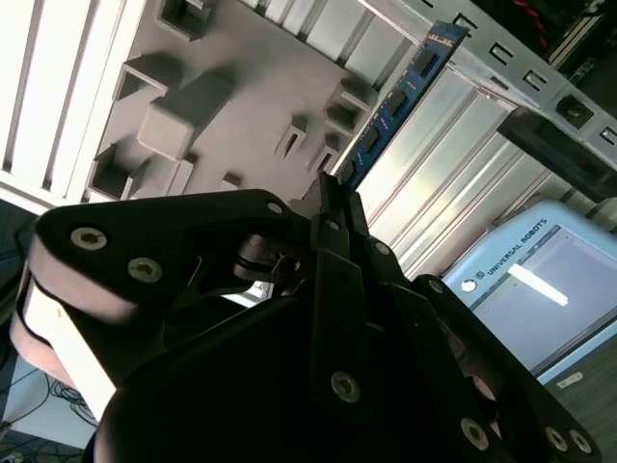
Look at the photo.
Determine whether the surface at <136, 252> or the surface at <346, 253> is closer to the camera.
The surface at <136, 252>
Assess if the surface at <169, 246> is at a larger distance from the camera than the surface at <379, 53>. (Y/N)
N
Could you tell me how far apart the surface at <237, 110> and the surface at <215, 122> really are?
2.5 centimetres
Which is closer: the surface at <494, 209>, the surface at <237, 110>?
The surface at <237, 110>
